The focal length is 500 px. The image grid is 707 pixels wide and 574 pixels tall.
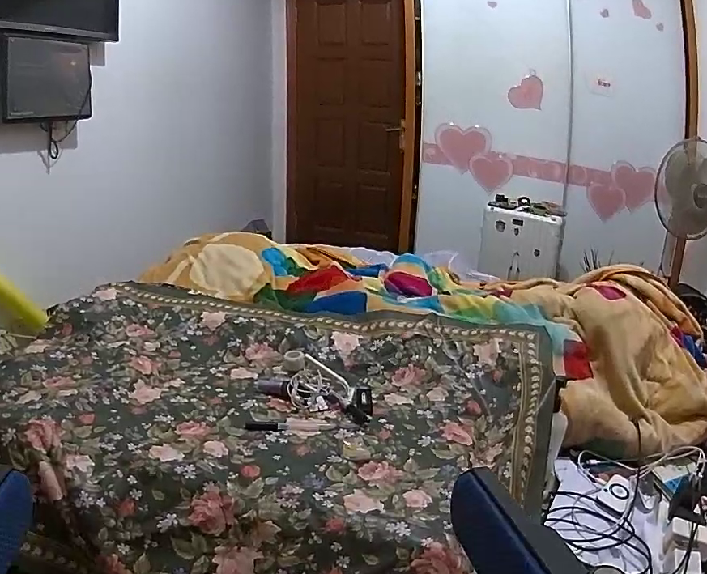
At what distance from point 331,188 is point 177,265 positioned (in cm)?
221.0

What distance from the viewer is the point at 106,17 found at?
145.4 centimetres

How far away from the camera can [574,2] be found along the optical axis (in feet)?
6.712

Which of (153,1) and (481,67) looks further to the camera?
(481,67)

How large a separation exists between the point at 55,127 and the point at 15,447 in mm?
1307

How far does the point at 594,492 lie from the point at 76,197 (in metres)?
1.770

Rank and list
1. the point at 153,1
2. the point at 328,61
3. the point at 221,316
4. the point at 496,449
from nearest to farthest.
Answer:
the point at 496,449
the point at 221,316
the point at 153,1
the point at 328,61

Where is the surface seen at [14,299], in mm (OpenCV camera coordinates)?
(-1039, 22, 1288)

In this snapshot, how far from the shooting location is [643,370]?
886 millimetres

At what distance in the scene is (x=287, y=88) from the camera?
10.270 feet

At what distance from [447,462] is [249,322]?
48.6 cm

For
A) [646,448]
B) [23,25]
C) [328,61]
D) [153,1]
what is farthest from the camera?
[328,61]

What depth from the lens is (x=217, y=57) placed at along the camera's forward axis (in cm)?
240.2

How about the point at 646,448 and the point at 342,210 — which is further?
the point at 342,210

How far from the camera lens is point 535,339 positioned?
85.8cm

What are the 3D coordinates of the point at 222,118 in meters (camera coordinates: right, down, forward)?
(-0.675, -0.929, 2.549)

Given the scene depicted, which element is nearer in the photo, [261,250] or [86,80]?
[261,250]

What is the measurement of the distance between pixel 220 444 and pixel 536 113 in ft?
7.366

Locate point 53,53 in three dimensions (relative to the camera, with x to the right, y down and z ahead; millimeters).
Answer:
(-899, -781, 1256)

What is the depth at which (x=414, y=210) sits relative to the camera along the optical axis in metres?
2.540

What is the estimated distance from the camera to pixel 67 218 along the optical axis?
1551 mm

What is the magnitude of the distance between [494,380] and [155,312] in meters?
0.681

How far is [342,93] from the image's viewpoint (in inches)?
120.61
